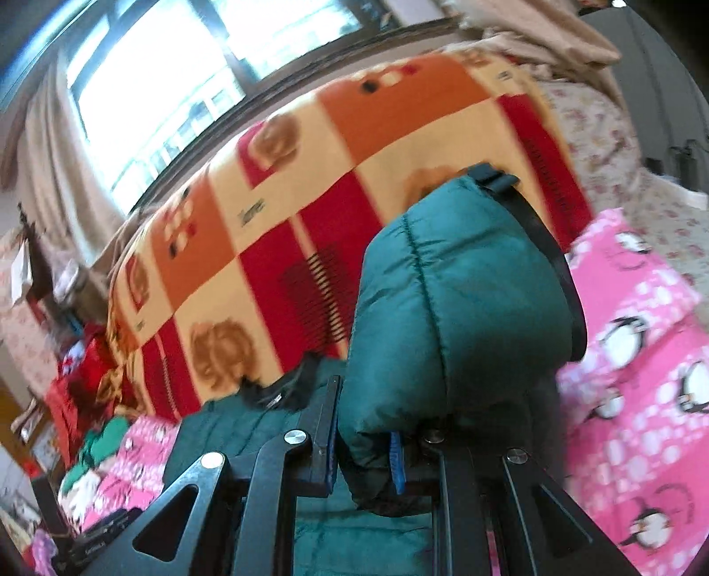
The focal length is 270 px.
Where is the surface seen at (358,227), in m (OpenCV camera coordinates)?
(0.002, -0.129, 0.391)

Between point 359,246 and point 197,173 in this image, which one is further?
point 197,173

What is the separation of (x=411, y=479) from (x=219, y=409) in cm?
50.6

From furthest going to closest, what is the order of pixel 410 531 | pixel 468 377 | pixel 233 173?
pixel 233 173
pixel 410 531
pixel 468 377

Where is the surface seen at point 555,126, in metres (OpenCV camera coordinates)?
(0.306, -0.292, 0.261)

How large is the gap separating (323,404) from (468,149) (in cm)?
39.5

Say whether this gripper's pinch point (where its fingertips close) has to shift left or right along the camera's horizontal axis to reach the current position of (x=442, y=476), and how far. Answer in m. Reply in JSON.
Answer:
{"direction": "right", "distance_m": 0.022}

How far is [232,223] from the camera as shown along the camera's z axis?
0.449m

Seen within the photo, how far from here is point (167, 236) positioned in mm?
507

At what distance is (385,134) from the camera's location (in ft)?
1.143

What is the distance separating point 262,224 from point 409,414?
1.435 ft

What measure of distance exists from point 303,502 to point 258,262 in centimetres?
37.5

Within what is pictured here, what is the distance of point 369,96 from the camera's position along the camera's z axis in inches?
13.45

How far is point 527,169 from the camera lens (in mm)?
286

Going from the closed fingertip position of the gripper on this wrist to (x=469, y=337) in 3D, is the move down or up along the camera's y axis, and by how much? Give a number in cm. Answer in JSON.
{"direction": "up", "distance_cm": 2.9}

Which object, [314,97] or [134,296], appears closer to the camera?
[314,97]

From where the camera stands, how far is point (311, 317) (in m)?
0.427

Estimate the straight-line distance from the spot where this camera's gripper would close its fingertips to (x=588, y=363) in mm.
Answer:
232

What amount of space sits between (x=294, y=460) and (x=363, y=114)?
45.7 cm

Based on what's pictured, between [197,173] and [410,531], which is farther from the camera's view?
[197,173]

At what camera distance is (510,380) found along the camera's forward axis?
81 mm

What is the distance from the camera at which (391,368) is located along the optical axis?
0.082 m

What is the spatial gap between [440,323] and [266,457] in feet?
0.216

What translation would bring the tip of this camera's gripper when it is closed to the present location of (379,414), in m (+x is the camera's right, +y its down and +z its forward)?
(0.006, -0.006, -0.050)

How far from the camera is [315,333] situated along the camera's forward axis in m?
0.427

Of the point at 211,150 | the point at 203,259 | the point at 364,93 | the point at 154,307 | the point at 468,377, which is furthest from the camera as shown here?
the point at 211,150

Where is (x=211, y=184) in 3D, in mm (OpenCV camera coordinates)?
(-296, -265, 454)
